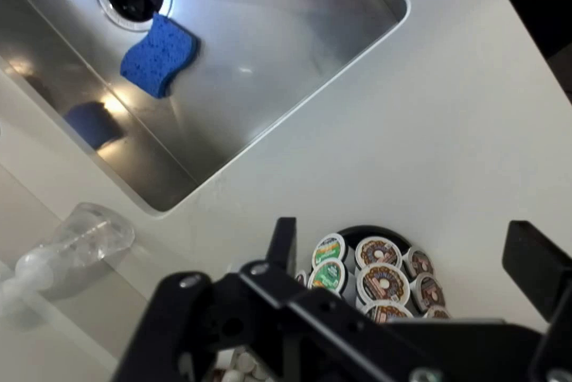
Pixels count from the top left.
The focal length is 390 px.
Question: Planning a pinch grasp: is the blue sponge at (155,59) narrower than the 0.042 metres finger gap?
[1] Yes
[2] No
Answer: 2

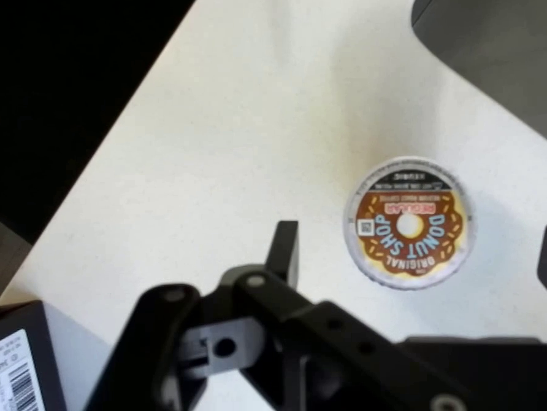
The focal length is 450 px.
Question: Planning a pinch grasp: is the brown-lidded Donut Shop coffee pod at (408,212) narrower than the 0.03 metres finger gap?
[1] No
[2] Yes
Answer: 1

